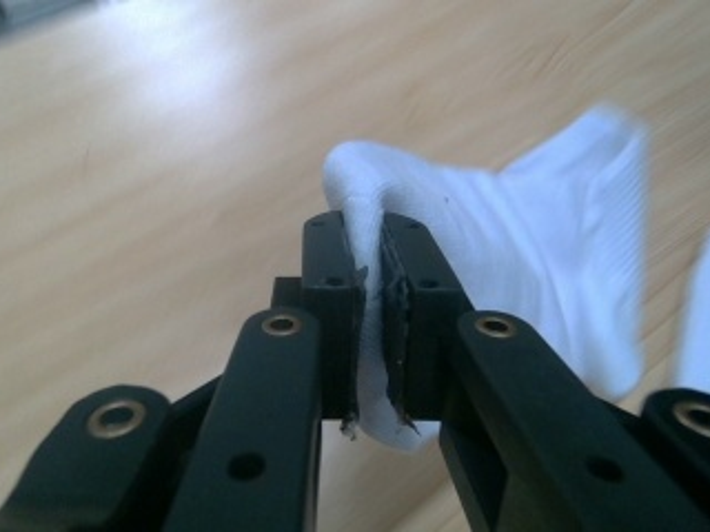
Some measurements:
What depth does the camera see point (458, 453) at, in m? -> 0.080 meters
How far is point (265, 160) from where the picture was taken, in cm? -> 26.5 centimeters
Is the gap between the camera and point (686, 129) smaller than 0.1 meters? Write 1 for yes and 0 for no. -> 0
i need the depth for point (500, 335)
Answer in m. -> 0.077 meters
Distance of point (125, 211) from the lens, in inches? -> 9.7 inches
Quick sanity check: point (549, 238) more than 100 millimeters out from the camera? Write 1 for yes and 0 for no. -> 1
